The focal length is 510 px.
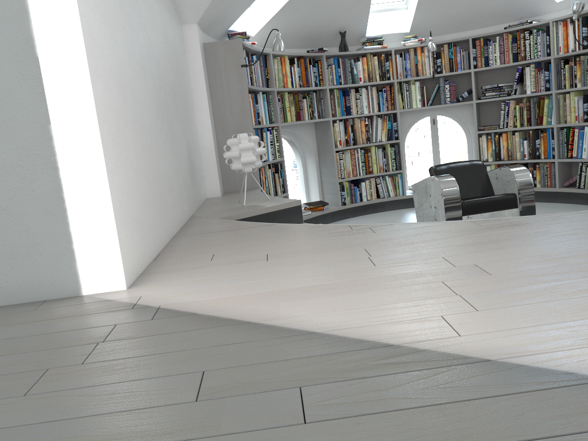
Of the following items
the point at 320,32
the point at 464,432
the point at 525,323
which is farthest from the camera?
the point at 320,32

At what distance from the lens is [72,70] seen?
1778mm

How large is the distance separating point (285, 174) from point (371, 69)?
6.13ft

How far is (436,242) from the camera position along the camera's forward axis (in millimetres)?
2047

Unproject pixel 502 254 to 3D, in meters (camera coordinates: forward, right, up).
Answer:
(1.78, 0.73, -0.17)

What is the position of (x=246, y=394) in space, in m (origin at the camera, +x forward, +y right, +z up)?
(1.04, -0.10, -0.38)

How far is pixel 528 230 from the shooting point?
2064 mm

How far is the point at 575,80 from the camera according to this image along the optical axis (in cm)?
554

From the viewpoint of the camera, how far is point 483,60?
20.3 feet

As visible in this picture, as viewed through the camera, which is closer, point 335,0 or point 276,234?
point 276,234

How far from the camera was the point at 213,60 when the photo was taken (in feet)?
15.0

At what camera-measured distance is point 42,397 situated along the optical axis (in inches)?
44.4

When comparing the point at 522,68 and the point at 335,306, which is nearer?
the point at 335,306

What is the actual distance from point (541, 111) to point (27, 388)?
6.05 meters

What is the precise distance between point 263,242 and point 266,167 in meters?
2.98

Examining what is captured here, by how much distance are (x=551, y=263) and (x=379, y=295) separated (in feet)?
1.91

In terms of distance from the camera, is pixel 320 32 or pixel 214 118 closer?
pixel 214 118

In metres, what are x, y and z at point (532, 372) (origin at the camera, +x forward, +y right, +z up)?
(0.99, 0.46, -0.32)

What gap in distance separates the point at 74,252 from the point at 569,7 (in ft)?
19.6

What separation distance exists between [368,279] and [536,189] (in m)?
5.13

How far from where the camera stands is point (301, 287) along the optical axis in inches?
66.1

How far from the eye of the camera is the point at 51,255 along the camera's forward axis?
1867 mm

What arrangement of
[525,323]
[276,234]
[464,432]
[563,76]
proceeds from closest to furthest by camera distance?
[464,432] → [525,323] → [276,234] → [563,76]
